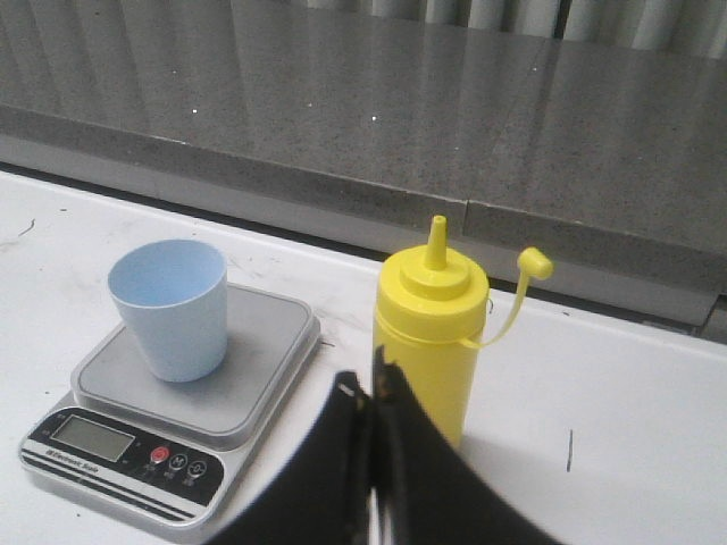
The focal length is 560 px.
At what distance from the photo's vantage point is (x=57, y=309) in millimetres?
519

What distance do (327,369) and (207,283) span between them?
133mm

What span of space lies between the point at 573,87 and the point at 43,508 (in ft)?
2.498

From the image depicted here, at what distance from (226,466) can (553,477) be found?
0.225 meters

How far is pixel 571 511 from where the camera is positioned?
1.228 ft

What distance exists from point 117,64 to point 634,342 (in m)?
0.743

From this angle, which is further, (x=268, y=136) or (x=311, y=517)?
(x=268, y=136)

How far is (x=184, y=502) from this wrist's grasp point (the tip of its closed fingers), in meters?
0.282

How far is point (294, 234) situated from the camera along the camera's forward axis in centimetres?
62.2

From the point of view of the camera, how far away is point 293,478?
75 millimetres

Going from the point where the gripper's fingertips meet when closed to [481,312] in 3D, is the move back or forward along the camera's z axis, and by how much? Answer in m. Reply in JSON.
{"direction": "forward", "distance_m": 0.181}

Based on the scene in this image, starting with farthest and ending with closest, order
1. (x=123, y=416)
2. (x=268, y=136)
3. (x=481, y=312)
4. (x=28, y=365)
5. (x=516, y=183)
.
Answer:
(x=268, y=136), (x=516, y=183), (x=28, y=365), (x=123, y=416), (x=481, y=312)

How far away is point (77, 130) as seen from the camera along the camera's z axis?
0.643 metres

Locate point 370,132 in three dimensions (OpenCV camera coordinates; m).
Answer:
(0.012, -0.145, 0.637)

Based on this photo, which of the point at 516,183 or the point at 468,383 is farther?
the point at 516,183

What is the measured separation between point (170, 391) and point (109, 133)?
359mm

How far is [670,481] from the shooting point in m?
0.394

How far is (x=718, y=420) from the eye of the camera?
1.440ft

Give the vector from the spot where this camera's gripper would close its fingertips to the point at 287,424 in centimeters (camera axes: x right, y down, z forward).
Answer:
(-5.7, 9.1, 30.2)

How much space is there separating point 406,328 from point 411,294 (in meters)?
0.019

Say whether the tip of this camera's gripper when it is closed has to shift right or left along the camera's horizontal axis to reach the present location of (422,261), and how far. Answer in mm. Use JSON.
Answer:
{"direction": "right", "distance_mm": 31}

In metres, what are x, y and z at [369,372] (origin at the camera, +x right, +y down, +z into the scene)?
(0.008, 0.094, 0.463)

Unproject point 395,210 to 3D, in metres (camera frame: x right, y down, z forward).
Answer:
(0.035, -0.048, 0.546)

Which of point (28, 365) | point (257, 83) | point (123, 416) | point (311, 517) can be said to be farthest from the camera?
point (257, 83)

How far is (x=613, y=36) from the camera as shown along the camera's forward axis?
98.3 centimetres

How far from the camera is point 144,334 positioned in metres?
0.363

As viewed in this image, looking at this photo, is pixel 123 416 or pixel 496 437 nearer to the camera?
pixel 123 416
